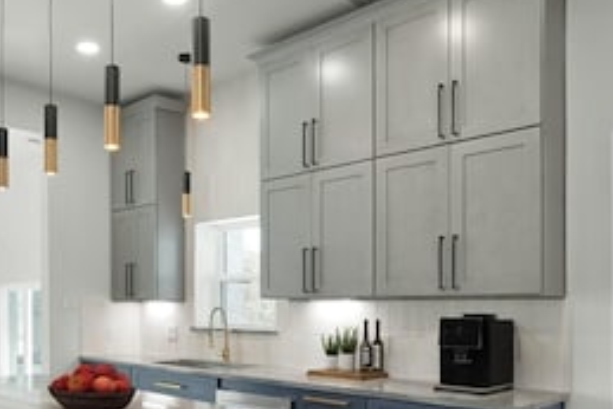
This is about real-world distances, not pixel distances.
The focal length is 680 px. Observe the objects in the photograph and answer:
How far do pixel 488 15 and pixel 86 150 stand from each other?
323cm

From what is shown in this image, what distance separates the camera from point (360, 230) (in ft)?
13.3

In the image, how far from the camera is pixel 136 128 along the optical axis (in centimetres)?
551

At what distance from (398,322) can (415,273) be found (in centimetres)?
54

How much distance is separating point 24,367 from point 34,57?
406 cm

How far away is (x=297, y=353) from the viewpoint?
4.74 metres

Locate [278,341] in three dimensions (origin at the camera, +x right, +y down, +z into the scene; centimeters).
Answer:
(-22, 101, 487)

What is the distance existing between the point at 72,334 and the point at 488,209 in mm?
3303

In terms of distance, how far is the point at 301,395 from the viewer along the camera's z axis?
3745 mm

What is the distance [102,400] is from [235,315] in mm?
2873

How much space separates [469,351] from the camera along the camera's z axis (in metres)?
3.49

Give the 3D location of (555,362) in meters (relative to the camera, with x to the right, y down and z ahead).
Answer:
(1.21, 0.82, 3.59)

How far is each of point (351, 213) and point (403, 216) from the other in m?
0.35

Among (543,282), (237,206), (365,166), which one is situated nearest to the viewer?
(543,282)

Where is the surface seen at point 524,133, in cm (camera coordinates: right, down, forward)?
(99, -30, 353)

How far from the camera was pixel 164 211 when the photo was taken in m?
5.32

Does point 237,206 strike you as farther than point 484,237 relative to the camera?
Yes

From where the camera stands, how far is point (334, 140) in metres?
4.25

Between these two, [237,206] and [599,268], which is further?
[237,206]

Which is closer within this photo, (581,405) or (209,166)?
(581,405)

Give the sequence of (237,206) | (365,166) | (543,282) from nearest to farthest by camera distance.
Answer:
(543,282) < (365,166) < (237,206)

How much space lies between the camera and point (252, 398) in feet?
13.0

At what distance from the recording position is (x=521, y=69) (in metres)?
3.58
